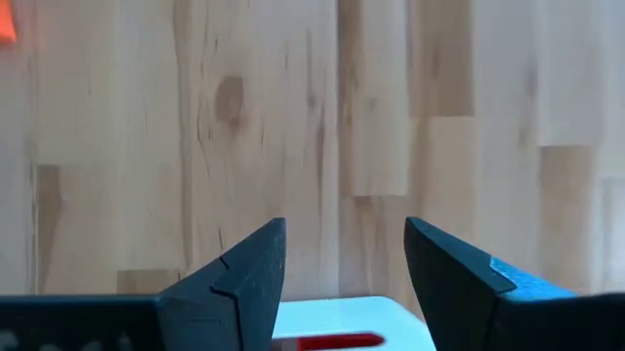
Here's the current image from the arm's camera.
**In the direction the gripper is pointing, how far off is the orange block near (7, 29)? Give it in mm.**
98 mm along the approach axis.

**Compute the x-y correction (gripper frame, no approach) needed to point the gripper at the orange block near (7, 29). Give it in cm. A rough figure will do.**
Move 18 cm left and 7 cm up.

